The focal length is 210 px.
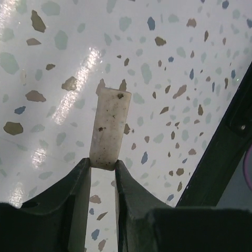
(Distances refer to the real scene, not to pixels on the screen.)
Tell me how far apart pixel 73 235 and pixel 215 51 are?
0.351m

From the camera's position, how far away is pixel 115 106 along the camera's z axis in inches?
5.10

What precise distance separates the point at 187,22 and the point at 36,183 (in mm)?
296

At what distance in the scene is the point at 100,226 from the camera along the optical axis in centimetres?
30.2

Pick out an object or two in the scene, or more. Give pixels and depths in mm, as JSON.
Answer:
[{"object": "small beige eraser stub", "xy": [109, 127], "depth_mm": 133}]

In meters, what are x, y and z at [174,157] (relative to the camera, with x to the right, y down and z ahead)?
(0.082, 0.053, 0.349)

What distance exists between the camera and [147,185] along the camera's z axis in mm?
332

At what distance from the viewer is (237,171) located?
456 mm

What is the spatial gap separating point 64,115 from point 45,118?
0.071 feet

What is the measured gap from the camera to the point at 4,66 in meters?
0.193

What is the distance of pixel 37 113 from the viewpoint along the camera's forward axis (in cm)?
21.9

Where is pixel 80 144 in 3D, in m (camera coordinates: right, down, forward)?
(-0.058, 0.023, 0.253)

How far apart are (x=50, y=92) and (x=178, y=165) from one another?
24.4 cm

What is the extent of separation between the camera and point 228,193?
1.508 feet

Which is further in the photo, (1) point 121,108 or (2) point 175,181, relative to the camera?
(2) point 175,181

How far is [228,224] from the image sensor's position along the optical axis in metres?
0.032

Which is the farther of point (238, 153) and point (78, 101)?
point (238, 153)

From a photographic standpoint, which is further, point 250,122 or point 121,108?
point 250,122
